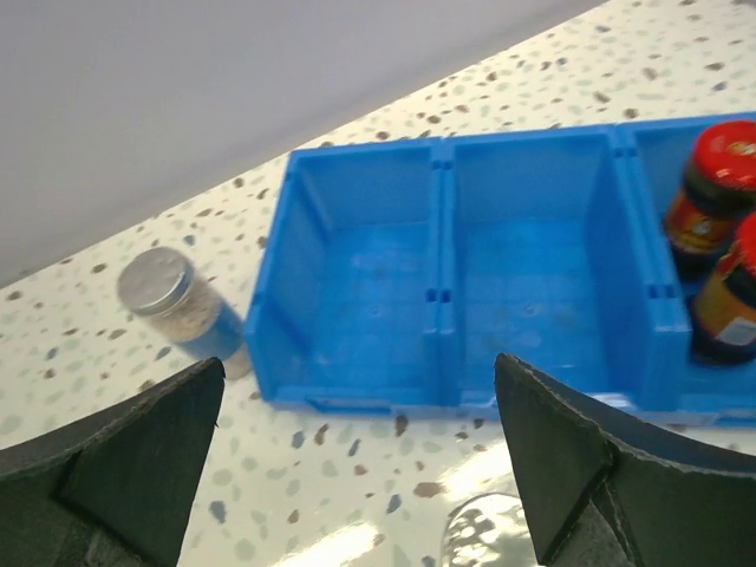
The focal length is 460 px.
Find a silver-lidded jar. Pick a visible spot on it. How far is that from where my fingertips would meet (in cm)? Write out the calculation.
Where the fingertips would meet: pixel (360, 363), depth ≈ 14.8 cm
Silver-lidded jar: pixel (161, 288), depth ≈ 34.7 cm
Ahead = object depth - fingertip depth = 34.7 - 14.8 = 19.9 cm
Right of the fingertips ≈ -16.2 cm
Down from the fingertips ≈ -2.3 cm
Total distance = √(ahead² + right² + down²) = √(19.9² + (-16.2)² + (-2.3)²) = 25.8 cm
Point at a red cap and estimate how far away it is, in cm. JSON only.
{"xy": [725, 147], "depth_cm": 32.9}
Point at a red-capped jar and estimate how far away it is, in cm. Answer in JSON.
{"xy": [715, 197], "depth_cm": 33.5}
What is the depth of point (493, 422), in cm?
39.4
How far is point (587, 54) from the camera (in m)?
0.622
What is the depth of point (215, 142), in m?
0.610
